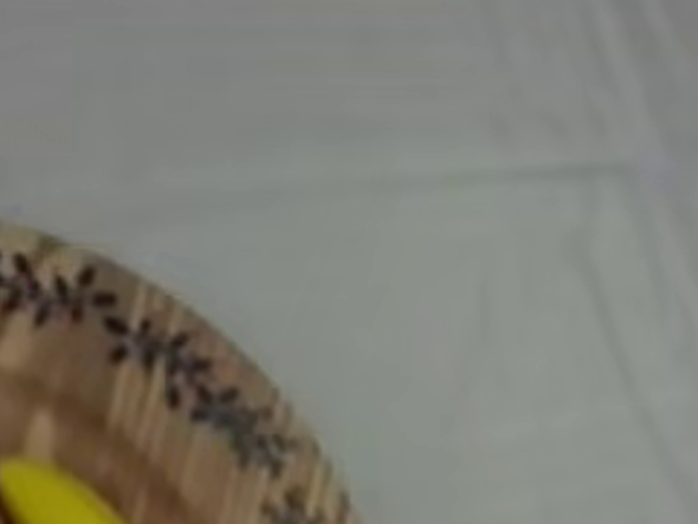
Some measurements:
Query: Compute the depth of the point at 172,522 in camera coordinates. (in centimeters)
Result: 37.7
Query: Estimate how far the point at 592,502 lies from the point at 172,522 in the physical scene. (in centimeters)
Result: 18.0
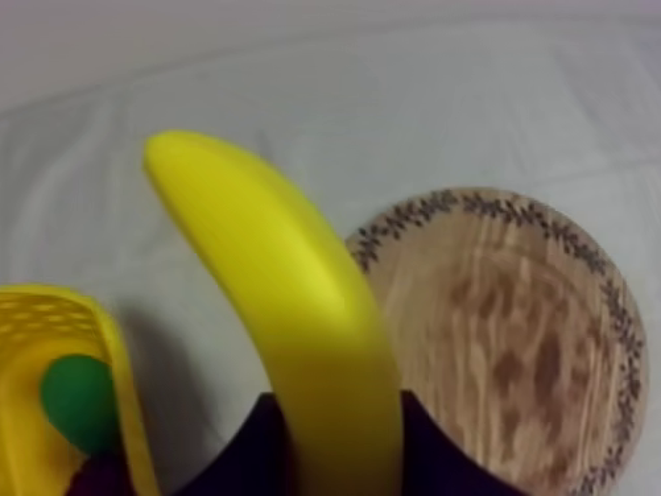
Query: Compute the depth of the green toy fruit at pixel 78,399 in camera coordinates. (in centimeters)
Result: 34.0
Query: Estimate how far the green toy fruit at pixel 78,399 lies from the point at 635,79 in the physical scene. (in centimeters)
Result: 73.9
